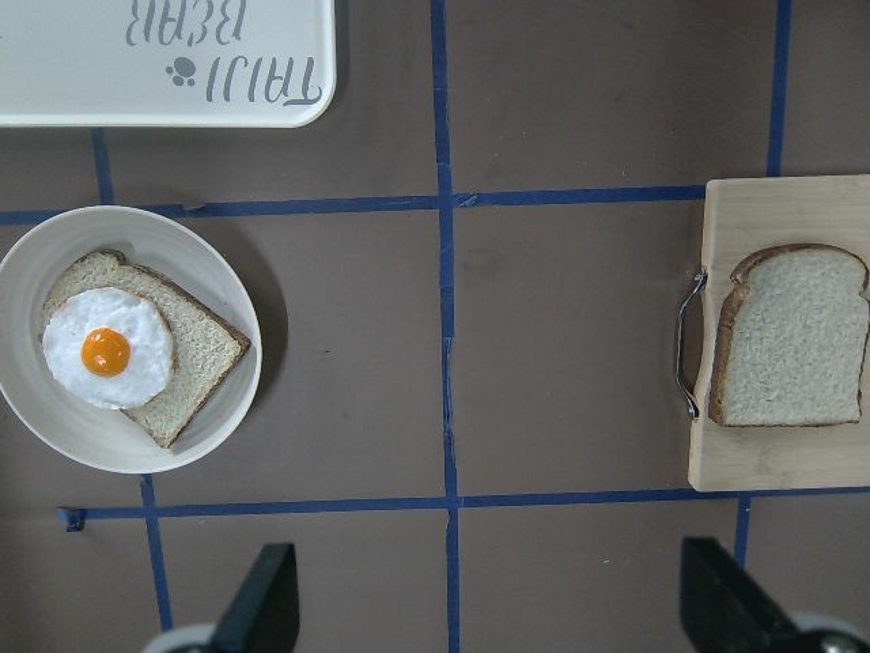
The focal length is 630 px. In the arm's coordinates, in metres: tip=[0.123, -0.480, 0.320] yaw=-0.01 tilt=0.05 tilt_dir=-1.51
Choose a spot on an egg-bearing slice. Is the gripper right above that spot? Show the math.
Egg-bearing slice: at (106, 339)
Spot straight below the gripper: (452, 335)
Error right in the image ≈ -0.248 m
Error up in the image ≈ 0.009 m
Image right, in the arm's axes = (cos(yaw), sin(yaw)) = (cos(-0.01), sin(-0.01)) = (1.000, -0.010)
Image up, in the arm's axes = (-sin(yaw), cos(yaw)) = (0.010, 1.000)
Move = error right * image right + error up * image up = -0.248 * (1.000, -0.010) + 0.009 * (0.010, 1.000) = (-0.248, 0.011) m
New position = tip + move = (0.123, -0.480) + (-0.248, 0.011) = (-0.125, -0.469) m
Distance to move = sqrt((-0.248)^2 + 0.011^2) = 0.248 m
Lined up (within 0.02 m)? 0.248 >= 0.02, so no
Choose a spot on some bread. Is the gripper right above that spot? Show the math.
Bread: at (795, 313)
Spot straight below the gripper: (452, 335)
Error right in the image ≈ 0.246 m
Error up in the image ≈ 0.014 m
Image right, in the arm's axes = (cos(yaw), sin(yaw)) = (cos(-0.01), sin(-0.01)) = (1.000, -0.010)
Image up, in the arm's axes = (-sin(yaw), cos(yaw)) = (0.010, 1.000)
Move = error right * image right + error up * image up = 0.246 * (1.000, -0.010) + 0.014 * (0.010, 1.000) = (0.246, 0.012) m
New position = tip + move = (0.123, -0.480) + (0.246, 0.012) = (0.369, -0.468) m
Distance to move = sqrt(0.246^2 + 0.012^2) = 0.246 m
Lined up (within 0.02 m)? 0.246 >= 0.02, so no
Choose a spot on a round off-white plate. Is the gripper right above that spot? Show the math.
Round off-white plate: at (95, 436)
Spot straight below the gripper: (452, 335)
Error right in the image ≈ -0.274 m
Error up in the image ≈ -0.069 m
Image right, in the arm's axes = (cos(yaw), sin(yaw)) = (cos(-0.01), sin(-0.01)) = (1.000, -0.010)
Image up, in the arm's axes = (-sin(yaw), cos(yaw)) = (0.010, 1.000)
Move = error right * image right + error up * image up = -0.274 * (1.000, -0.010) + (-0.069) * (0.010, 1.000) = (-0.275, -0.066) m
New position = tip + move = (0.123, -0.480) + (-0.275, -0.066) = (-0.152, -0.546) m
Distance to move = sqrt((-0.275)^2 + (-0.066)^2) = 0.283 m
Lined up (within 0.02 m)? 0.283 >= 0.02, so no
